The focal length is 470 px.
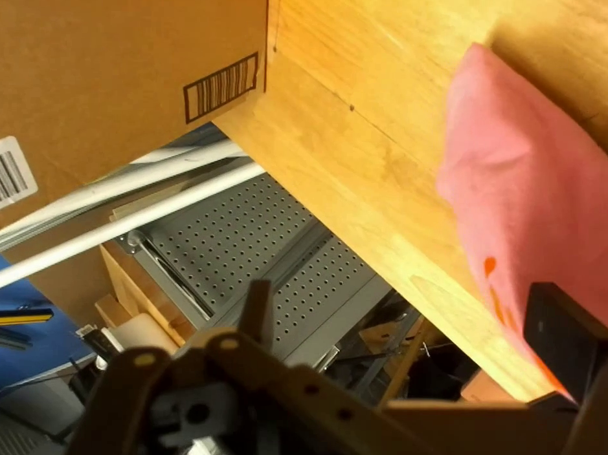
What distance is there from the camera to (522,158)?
0.733 ft

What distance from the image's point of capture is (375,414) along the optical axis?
0.277ft

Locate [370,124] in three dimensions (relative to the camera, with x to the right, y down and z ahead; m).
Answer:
(0.051, -0.079, 0.364)

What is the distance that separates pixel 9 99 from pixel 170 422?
235 millimetres

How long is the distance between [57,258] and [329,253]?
58.4cm

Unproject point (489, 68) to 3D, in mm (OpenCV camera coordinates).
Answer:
(95, -81, 243)

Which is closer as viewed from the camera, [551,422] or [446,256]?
[551,422]

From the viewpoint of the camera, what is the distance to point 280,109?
1.439 feet

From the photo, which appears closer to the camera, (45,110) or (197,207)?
(45,110)

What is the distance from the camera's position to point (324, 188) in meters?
0.454

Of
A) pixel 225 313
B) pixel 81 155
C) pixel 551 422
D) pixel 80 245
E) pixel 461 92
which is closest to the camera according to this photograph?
pixel 551 422

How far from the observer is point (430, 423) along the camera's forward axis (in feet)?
0.297

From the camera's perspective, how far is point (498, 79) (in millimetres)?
240

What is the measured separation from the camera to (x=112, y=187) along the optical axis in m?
0.894

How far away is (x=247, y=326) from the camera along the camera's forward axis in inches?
5.00

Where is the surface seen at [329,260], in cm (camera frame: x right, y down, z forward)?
(6.0, 7.7, 111.8)

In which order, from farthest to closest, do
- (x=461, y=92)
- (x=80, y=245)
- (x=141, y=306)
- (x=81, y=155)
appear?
(x=141, y=306) → (x=80, y=245) → (x=81, y=155) → (x=461, y=92)

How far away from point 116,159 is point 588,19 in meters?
0.308

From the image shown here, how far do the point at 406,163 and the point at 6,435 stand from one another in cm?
203.1

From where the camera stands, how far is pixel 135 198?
1.014 meters

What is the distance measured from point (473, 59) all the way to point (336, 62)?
0.132 metres

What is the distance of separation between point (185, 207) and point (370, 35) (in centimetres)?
82.7

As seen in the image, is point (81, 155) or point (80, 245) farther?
point (80, 245)
